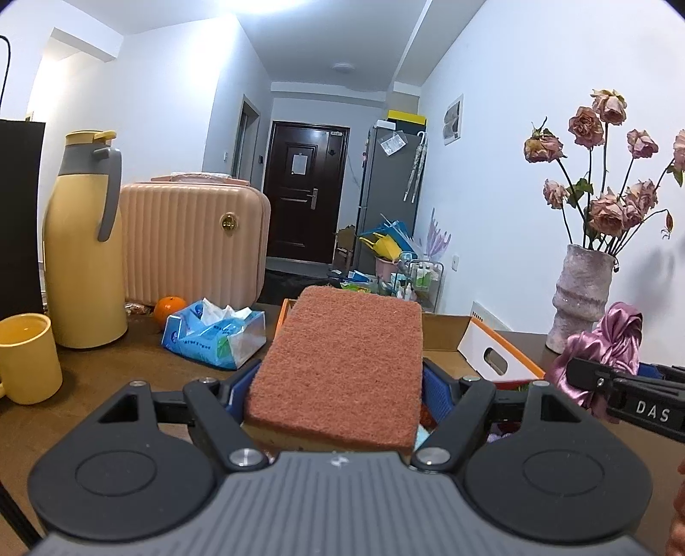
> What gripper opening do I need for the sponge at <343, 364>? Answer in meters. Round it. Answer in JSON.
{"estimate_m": 0.06}
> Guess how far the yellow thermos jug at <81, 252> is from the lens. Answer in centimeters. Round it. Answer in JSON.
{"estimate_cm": 32}
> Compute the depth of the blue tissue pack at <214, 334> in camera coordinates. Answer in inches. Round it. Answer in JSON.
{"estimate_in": 16}
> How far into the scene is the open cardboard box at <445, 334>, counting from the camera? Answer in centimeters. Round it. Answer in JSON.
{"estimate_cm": 54}
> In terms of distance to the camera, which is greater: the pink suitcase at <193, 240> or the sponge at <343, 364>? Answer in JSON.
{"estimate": "pink suitcase"}
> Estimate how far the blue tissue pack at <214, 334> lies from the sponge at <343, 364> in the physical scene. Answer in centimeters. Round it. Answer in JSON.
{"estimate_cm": 32}
